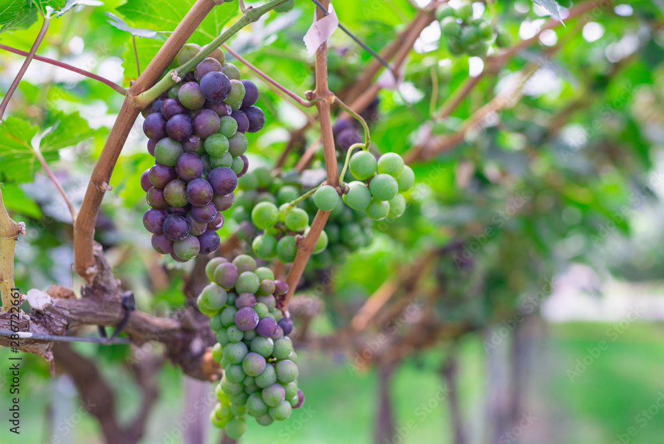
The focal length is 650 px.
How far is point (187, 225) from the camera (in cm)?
43.7
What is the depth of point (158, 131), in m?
0.432
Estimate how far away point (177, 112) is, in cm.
43.3
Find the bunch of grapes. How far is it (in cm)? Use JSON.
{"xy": [196, 155], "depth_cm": 43.3}
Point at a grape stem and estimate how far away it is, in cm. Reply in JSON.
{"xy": [271, 80], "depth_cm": 50.3}
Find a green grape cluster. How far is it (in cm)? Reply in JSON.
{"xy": [249, 345], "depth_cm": 49.6}
